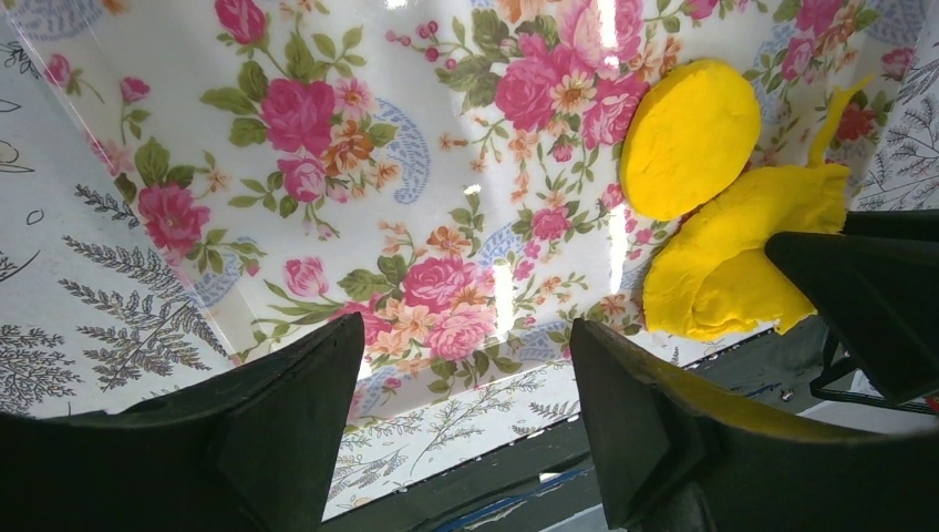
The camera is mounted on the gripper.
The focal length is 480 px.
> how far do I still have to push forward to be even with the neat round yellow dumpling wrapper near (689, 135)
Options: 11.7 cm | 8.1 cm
8.1 cm
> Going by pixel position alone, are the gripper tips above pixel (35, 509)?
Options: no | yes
yes
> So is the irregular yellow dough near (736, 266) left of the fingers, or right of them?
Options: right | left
right
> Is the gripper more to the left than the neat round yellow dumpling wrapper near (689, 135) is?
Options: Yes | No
Yes
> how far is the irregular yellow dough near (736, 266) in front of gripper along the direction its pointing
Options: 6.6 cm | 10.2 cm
6.6 cm
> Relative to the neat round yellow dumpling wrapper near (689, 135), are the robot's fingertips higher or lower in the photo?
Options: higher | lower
lower
